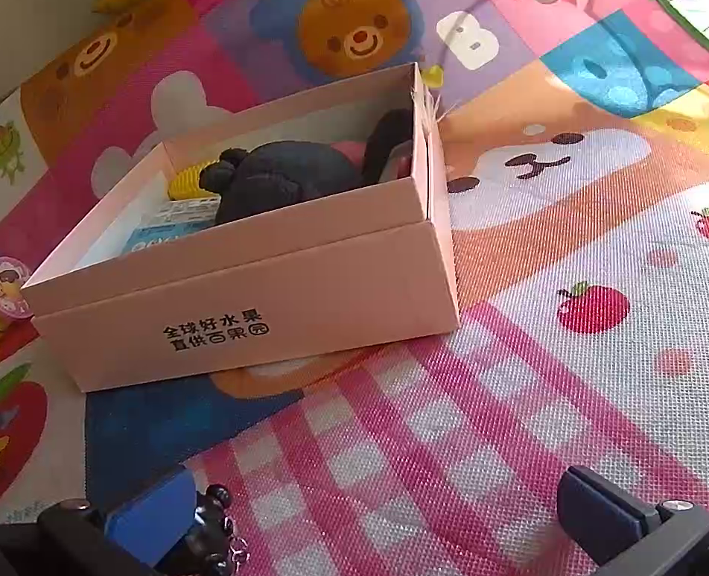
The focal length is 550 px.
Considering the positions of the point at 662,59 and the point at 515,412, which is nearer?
the point at 515,412

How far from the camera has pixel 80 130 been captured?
1.442 feet

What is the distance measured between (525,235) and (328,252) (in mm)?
108

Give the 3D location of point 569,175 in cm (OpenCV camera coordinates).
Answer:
(12.2, -6.6, 29.8)

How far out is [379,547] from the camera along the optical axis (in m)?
0.150

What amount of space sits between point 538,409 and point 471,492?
38 millimetres

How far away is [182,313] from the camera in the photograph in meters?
0.225

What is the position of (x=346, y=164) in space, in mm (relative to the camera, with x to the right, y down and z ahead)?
(-4, -60, 265)

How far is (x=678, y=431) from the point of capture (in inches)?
5.71

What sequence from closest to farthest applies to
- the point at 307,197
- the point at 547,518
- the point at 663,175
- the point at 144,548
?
the point at 144,548 → the point at 547,518 → the point at 307,197 → the point at 663,175

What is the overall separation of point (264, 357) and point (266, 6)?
306 mm

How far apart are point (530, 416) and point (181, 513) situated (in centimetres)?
11.4

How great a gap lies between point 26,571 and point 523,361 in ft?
0.559

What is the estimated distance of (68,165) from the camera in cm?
44.4

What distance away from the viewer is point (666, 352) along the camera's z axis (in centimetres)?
17.3

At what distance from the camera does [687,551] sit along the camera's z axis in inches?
2.60

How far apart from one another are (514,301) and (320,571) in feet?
0.436

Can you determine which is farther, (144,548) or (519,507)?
(519,507)

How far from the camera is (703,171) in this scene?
0.268 m

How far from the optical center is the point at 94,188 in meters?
0.440

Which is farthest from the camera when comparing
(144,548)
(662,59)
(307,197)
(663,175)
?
(662,59)

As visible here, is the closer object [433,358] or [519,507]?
[519,507]

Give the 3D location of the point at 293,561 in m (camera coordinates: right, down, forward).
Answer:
(-0.019, 0.083, 0.154)
